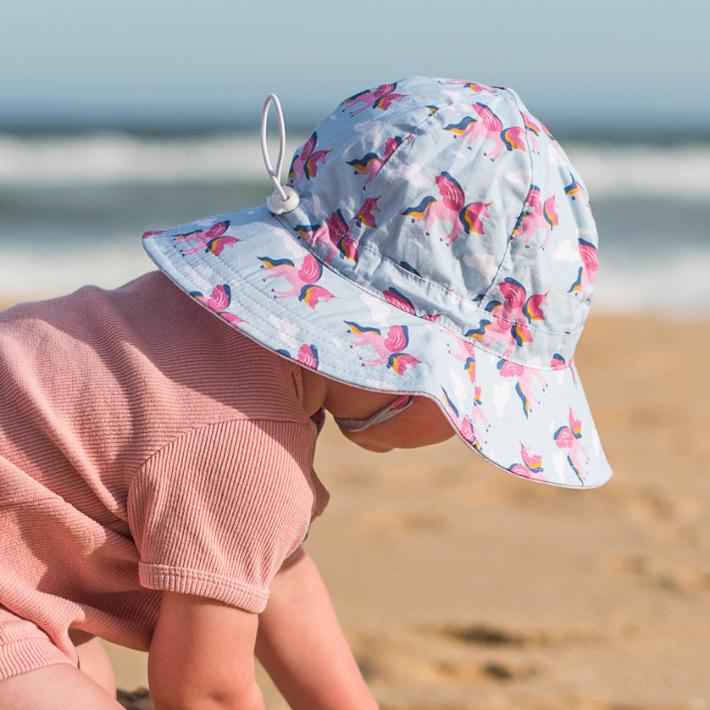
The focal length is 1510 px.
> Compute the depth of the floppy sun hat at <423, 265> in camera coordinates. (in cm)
78.0 centimetres
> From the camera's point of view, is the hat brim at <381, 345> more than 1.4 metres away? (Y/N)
N
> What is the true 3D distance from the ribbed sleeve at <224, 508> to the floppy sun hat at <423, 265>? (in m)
0.162 metres
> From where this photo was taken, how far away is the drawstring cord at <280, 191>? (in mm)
792 millimetres
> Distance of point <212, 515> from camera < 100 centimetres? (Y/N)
Y
